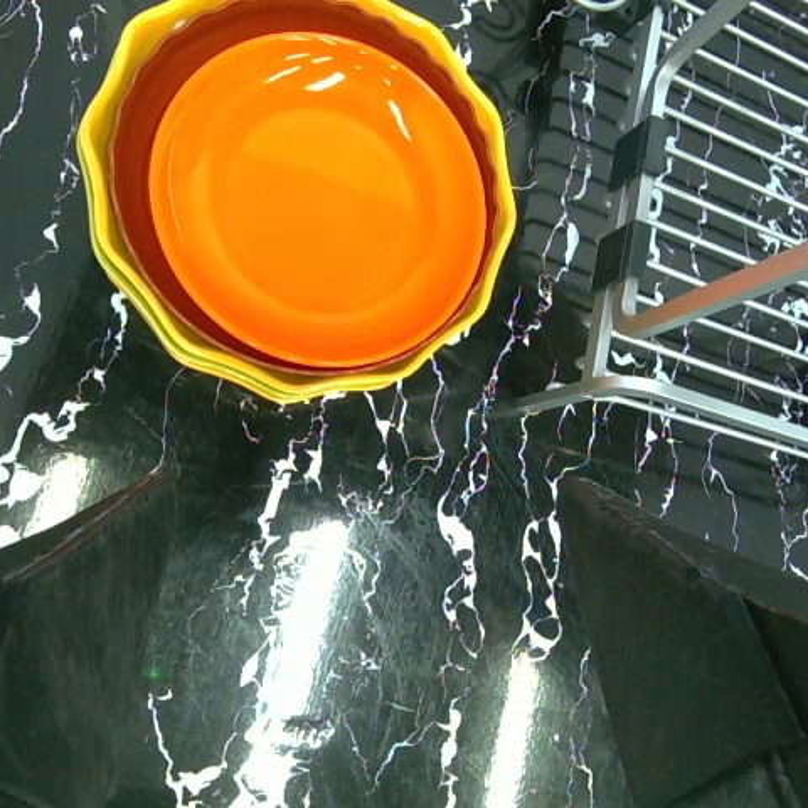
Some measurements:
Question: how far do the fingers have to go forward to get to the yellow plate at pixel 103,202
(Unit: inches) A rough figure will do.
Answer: 6in.

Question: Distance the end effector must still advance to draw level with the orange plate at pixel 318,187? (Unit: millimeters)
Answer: 186mm.

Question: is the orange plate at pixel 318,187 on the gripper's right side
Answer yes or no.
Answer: No.

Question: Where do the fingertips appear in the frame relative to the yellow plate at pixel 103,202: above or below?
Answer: Below.

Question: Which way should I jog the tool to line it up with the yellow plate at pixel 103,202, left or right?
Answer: Left.

